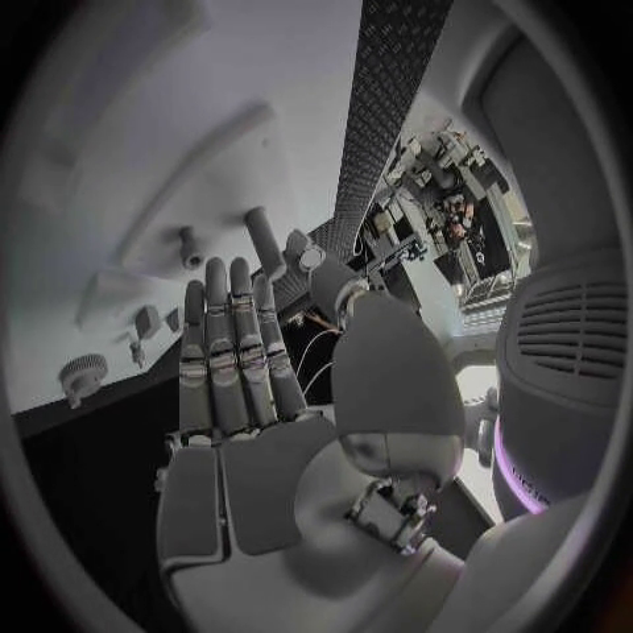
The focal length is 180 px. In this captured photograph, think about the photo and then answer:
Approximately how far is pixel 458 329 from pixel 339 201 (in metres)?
4.21

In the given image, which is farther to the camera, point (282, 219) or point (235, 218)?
point (282, 219)

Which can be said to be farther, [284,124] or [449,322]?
[449,322]

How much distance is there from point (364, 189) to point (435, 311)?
3.74 meters

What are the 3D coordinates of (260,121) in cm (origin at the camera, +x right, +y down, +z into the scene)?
(-2.7, -8.1, 6.9)

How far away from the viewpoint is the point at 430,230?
2203 millimetres

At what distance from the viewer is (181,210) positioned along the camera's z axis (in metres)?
0.08

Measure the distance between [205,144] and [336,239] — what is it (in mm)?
303

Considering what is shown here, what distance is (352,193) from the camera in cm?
21.0

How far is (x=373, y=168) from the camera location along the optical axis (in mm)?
180

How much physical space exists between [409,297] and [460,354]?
296.6 centimetres

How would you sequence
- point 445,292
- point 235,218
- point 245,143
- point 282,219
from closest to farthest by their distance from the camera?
point 245,143, point 235,218, point 282,219, point 445,292

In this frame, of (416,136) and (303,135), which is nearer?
(303,135)

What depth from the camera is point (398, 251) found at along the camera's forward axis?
1200 millimetres

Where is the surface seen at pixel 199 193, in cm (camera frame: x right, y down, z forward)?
(-6.5, -5.7, 8.2)

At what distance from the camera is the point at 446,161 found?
1537 millimetres

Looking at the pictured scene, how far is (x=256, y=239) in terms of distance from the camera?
0.12 metres

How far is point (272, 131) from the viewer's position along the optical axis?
0.255 feet

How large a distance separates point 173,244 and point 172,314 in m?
0.08

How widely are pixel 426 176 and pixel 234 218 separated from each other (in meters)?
2.85

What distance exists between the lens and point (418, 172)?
1.88 m

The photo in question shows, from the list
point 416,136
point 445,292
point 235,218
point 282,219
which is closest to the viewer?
point 235,218

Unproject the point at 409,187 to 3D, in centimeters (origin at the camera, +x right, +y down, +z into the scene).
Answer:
(119.3, -124.7, 175.4)
